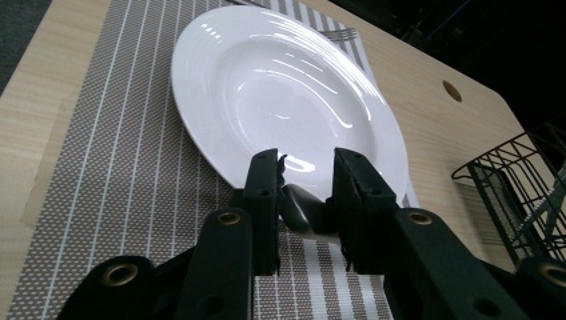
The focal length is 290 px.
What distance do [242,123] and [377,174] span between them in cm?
15.4

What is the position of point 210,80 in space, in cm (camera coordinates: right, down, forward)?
(-5.1, -5.6, 20.4)

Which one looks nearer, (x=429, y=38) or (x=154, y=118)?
(x=154, y=118)

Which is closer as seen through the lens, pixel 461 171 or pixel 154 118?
pixel 154 118

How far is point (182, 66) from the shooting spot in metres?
0.19

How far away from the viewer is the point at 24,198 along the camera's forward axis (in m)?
0.14

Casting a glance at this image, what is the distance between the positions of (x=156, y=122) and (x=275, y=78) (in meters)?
0.12

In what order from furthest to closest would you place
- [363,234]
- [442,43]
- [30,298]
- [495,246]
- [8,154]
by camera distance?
[442,43] → [495,246] → [8,154] → [30,298] → [363,234]

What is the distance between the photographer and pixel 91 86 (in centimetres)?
18.5

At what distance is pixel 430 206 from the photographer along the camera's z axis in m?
0.31

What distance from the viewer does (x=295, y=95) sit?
10.86 inches

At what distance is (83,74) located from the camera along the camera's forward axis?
7.35 inches

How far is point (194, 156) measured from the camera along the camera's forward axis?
7.77 inches

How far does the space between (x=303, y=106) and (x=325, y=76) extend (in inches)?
1.63

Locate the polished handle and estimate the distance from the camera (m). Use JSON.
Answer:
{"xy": [303, 208], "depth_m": 0.093}

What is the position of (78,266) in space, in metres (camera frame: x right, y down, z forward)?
(-0.098, 0.051, 0.138)

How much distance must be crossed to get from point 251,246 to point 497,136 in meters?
0.61

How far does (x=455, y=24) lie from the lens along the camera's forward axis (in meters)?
2.23
